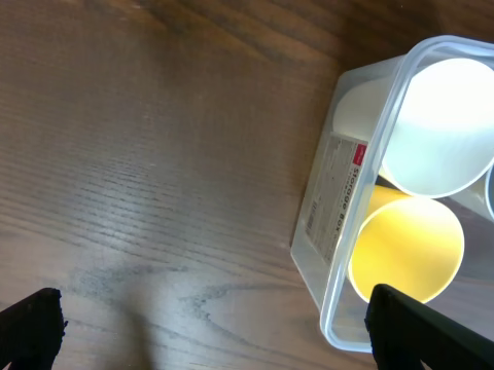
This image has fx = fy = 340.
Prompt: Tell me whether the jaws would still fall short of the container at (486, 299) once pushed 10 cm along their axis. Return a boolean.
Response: True

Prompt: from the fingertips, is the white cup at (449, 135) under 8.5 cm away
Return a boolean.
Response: False

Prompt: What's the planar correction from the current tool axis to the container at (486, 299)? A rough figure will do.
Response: The gripper should go 28 cm to the right and 18 cm down.

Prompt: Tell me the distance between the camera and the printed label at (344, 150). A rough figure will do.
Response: About 21 cm from the camera.

